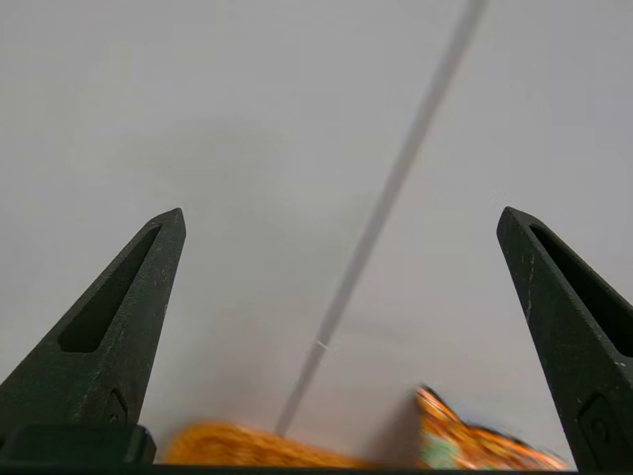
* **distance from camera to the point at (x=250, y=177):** 24.8 cm
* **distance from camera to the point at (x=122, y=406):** 8.5 cm
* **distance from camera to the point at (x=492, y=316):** 29.0 cm
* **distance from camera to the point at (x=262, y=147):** 23.9 cm
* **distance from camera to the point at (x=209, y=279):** 28.7 cm
